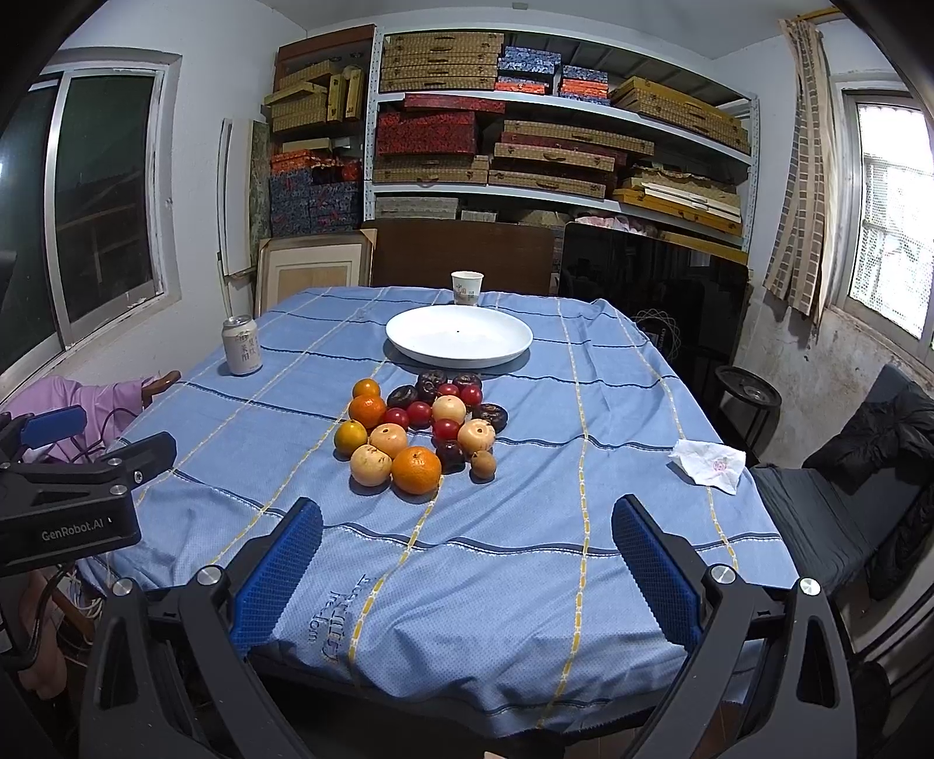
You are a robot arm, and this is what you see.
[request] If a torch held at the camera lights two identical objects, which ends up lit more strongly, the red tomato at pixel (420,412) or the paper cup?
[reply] The red tomato
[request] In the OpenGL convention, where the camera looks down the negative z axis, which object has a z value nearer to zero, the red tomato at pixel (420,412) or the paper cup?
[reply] The red tomato
